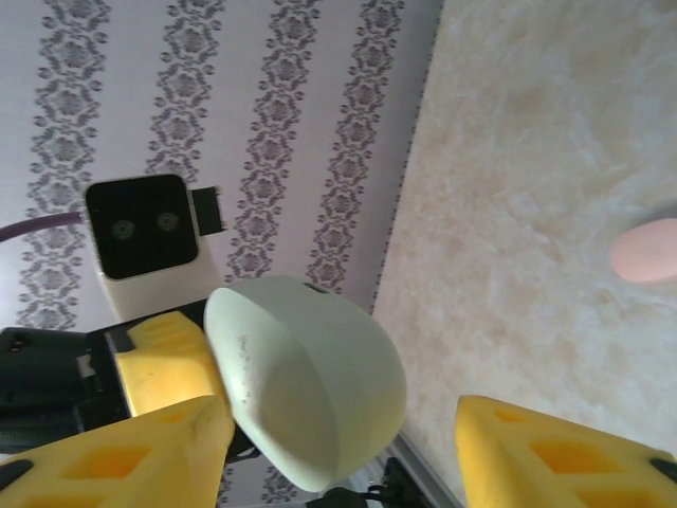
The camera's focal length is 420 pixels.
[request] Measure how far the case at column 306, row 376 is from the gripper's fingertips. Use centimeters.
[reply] Measured from the fingertips, the case at column 306, row 376 is 1.8 centimeters away.
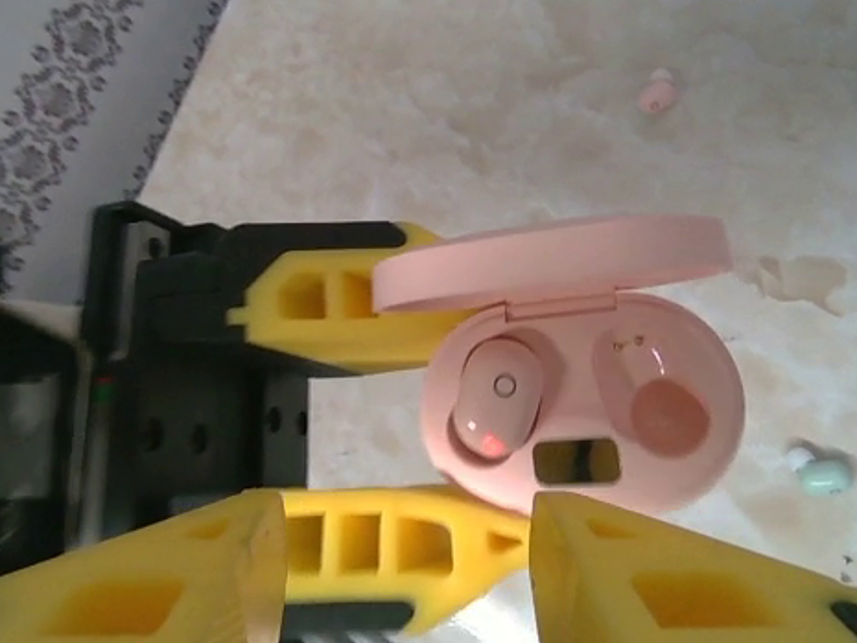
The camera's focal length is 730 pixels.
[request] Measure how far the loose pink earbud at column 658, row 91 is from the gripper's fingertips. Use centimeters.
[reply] Measured from the fingertips, the loose pink earbud at column 658, row 91 is 38.1 centimeters away.
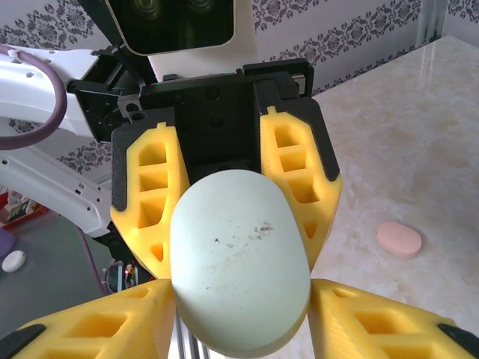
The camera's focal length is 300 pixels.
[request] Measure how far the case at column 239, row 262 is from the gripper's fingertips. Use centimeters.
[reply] Measured from the fingertips, the case at column 239, row 262 is 1.9 centimeters away.
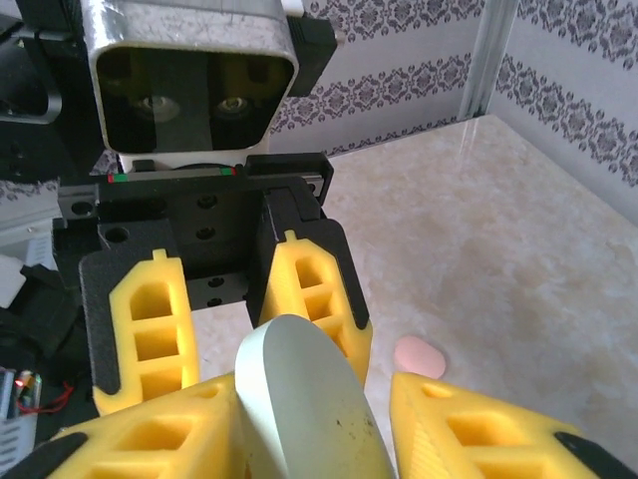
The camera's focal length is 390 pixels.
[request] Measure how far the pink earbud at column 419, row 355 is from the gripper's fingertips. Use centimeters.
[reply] Measured from the fingertips, the pink earbud at column 419, row 355 is 36.4 centimeters away.
